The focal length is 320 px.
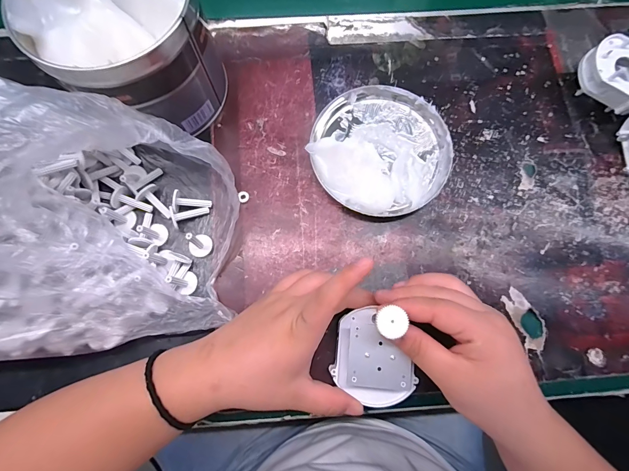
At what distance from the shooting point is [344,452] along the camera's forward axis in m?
0.332

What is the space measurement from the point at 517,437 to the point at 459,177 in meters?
0.208

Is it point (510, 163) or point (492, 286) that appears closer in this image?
point (492, 286)

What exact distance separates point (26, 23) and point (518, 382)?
41.1cm

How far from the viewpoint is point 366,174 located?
280 mm

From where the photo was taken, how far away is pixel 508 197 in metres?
0.299

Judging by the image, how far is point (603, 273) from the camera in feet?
0.929

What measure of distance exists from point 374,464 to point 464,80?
1.310ft

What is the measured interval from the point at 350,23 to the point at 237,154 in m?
0.191

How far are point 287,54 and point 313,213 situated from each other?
0.173 metres

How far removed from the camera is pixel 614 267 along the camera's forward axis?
11.17 inches

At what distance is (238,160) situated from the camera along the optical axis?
0.993 feet

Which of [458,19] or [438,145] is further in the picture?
[458,19]

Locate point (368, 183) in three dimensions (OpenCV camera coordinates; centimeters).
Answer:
(4.7, -4.5, 28.0)

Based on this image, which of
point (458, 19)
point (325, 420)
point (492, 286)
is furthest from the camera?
point (325, 420)

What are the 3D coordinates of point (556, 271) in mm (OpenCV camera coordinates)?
(213, 32, 284)

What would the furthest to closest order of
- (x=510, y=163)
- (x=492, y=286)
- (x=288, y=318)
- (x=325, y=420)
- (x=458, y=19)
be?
(x=325, y=420) > (x=458, y=19) > (x=510, y=163) > (x=492, y=286) > (x=288, y=318)

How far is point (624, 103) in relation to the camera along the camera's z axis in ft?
0.965

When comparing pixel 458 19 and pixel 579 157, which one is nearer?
pixel 579 157

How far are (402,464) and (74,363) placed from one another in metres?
0.325

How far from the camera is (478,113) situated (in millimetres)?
319

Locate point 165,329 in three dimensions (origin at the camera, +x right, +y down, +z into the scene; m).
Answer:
(-0.118, 0.074, 0.254)

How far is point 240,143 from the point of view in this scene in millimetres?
307
